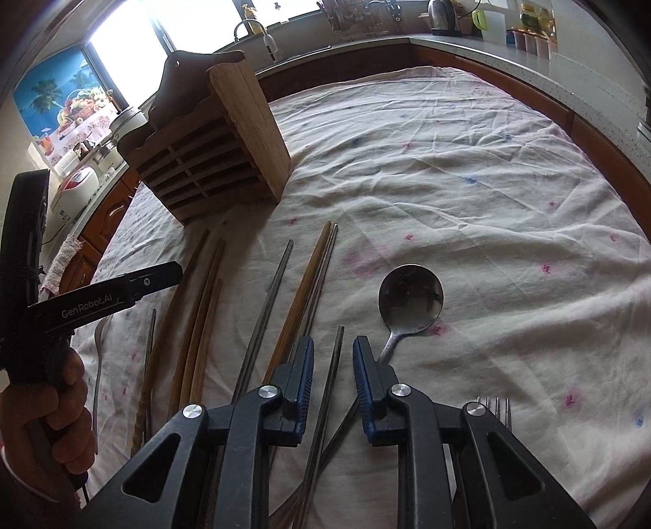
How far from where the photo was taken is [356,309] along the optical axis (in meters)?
0.140

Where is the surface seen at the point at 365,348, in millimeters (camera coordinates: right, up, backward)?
(16, -31, -109)

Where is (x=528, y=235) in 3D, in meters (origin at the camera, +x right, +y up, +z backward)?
(0.130, 0.029, -0.126)

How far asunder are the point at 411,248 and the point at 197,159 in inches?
7.58

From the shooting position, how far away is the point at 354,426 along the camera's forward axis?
10.6 centimetres

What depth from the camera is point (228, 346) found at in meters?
0.151

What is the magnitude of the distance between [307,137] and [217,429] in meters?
0.316

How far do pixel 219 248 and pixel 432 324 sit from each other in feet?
0.594

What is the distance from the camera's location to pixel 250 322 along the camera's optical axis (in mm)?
157

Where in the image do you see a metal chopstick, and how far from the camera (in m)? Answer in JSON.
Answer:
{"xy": [331, 379], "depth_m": 0.123}

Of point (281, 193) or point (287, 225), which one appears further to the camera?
point (281, 193)

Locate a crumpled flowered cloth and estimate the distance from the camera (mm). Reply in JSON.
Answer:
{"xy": [488, 183], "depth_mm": 159}

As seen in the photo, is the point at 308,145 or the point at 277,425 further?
the point at 308,145

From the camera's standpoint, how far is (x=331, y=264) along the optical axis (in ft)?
0.533

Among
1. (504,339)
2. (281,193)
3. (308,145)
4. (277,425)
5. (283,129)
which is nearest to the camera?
(277,425)

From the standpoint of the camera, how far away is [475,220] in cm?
14.6

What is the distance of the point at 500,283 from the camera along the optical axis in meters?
0.119

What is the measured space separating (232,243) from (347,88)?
0.361 metres

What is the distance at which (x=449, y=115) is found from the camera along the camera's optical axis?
232mm
